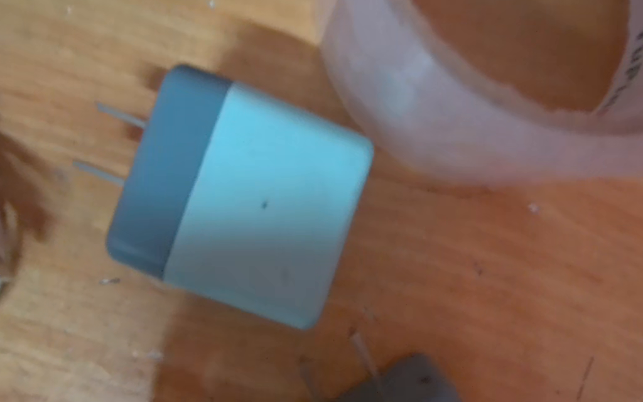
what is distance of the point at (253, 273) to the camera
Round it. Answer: Around 3 in.
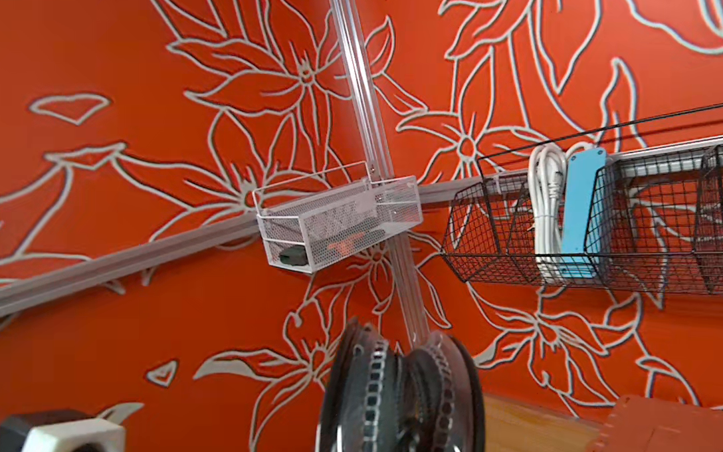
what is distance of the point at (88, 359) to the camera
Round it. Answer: Around 26 in.
